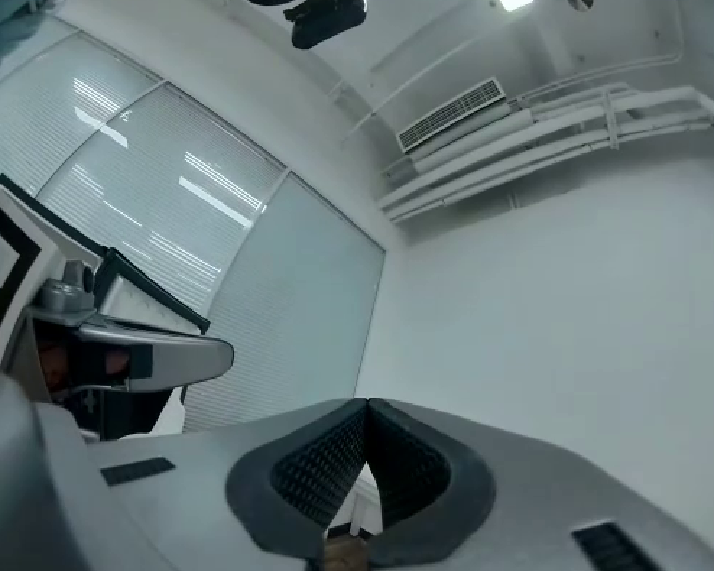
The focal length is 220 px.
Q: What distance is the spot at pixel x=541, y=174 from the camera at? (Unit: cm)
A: 142.3 cm from the camera.
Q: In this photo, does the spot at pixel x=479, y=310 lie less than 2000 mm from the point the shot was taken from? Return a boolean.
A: true
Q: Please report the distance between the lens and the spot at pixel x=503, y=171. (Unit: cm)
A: Depth: 130.8 cm.
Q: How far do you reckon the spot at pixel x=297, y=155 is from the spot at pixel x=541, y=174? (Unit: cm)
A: About 203.7 cm.
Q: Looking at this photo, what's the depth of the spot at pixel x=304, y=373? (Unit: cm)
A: The spot at pixel x=304, y=373 sits about 128.2 cm away.
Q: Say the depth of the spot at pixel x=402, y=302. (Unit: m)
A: About 2.003 m from the camera.
